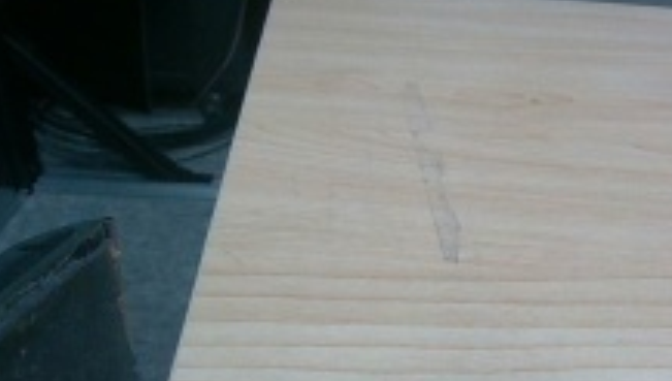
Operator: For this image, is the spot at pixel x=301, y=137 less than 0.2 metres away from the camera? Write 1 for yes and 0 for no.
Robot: 0
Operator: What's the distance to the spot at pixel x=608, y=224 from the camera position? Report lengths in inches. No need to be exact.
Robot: Maybe 10 inches.
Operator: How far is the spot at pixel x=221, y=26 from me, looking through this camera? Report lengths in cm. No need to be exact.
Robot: Roughly 142 centimetres.
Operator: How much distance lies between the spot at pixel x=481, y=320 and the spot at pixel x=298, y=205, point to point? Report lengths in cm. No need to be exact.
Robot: Close to 8 centimetres.
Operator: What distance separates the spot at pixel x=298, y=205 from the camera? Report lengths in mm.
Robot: Somewhere near 250 millimetres.
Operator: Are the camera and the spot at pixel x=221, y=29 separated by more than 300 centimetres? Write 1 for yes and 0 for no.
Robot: 0
